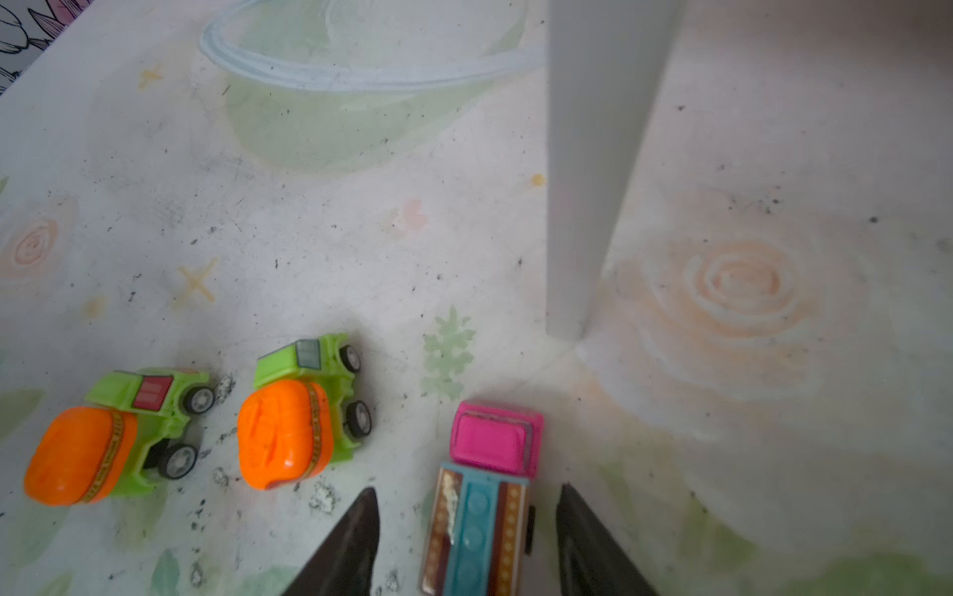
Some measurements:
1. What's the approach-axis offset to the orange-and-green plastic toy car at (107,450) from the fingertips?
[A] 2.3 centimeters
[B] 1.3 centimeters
A
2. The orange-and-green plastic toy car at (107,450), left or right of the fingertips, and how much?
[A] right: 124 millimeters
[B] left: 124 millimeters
B
